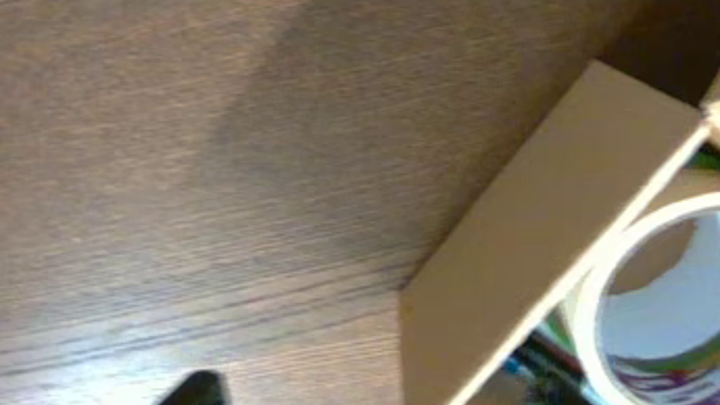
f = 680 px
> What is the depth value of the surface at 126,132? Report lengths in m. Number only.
0.288
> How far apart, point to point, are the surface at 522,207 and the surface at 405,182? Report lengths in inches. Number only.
2.4
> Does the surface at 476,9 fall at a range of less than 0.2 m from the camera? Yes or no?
no
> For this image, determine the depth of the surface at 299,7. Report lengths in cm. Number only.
26.8
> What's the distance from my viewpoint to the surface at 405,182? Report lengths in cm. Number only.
29.1
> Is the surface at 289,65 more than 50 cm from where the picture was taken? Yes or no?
no
